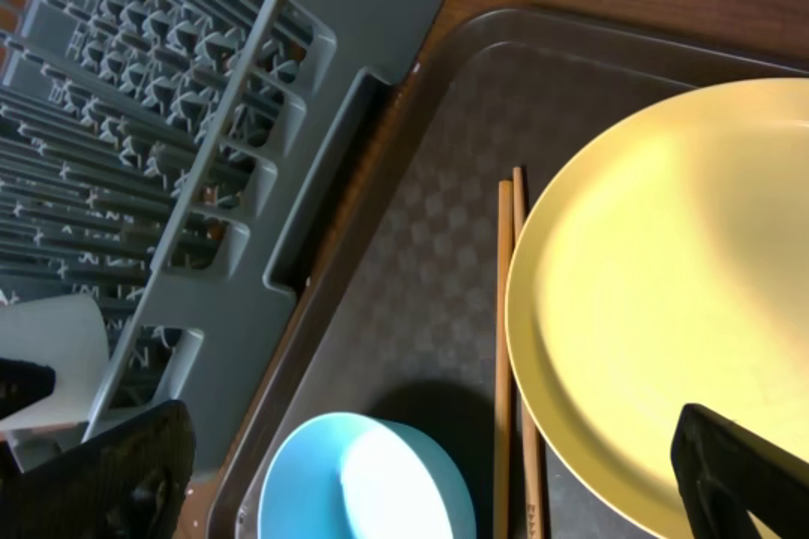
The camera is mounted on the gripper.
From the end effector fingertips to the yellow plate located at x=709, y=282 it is 16.9 centimetres.
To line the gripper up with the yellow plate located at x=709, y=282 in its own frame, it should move 12.1 centimetres to the right and 2.1 centimetres down.
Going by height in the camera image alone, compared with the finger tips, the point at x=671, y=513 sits lower.
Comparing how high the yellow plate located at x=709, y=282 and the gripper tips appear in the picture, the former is higher.
